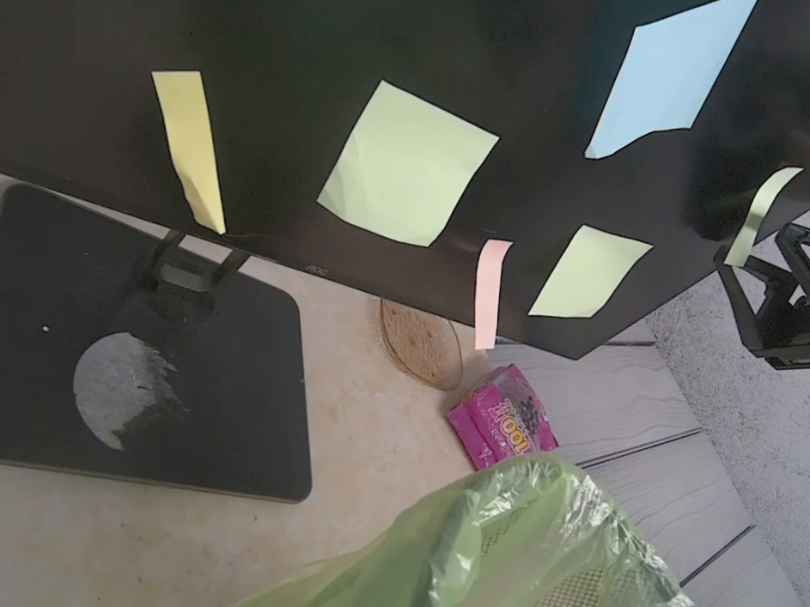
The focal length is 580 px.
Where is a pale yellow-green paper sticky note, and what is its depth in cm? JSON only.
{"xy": [414, 154], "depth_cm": 30.8}
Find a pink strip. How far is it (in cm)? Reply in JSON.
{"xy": [488, 276], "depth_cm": 40.2}
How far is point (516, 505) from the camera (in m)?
0.273
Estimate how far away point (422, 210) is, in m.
0.339
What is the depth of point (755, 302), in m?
0.476
